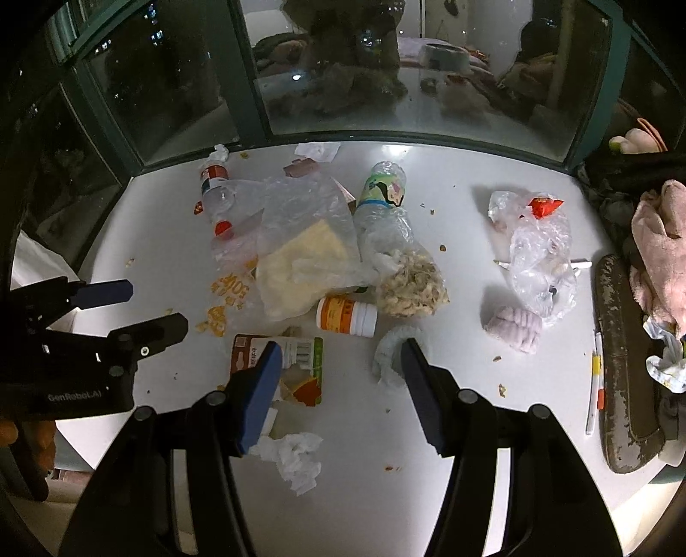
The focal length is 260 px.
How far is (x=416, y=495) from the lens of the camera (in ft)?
0.714

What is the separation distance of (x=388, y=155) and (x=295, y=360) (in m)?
0.436

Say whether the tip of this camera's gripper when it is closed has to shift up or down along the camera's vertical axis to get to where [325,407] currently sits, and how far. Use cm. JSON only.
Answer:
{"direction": "down", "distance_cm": 10.9}

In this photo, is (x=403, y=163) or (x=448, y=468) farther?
(x=403, y=163)

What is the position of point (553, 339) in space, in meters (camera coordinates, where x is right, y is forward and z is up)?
(0.311, 0.283, -0.081)

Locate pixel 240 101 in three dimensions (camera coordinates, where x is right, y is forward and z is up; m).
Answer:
(-0.221, 0.449, 0.403)

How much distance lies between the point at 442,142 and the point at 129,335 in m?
0.627

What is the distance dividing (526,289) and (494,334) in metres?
0.089

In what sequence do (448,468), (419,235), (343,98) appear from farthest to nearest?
(343,98) → (419,235) → (448,468)

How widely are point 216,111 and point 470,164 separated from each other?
1.971 feet

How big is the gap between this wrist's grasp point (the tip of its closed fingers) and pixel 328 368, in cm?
19.0

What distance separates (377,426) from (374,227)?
0.238 m

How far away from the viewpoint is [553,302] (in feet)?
0.979

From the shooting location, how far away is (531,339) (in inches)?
9.76

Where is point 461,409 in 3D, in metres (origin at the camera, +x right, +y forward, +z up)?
(0.038, 0.070, -0.040)

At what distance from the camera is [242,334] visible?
0.319 metres

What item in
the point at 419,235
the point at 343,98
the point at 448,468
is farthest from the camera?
the point at 343,98

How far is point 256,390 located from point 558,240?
37.0 cm

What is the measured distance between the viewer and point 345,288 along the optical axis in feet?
1.036

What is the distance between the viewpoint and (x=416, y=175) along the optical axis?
0.461 metres

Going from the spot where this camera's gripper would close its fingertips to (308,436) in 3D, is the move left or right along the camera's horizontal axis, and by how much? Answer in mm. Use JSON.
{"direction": "left", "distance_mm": 35}

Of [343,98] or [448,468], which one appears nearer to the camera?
[448,468]

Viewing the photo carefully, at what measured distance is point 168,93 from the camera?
0.413 meters

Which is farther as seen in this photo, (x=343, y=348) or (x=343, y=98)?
(x=343, y=98)

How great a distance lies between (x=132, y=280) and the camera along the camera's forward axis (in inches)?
16.27

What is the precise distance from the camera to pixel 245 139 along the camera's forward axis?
0.544 meters

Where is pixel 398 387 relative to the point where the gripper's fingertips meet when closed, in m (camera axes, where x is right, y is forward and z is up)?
(0.065, 0.146, -0.081)
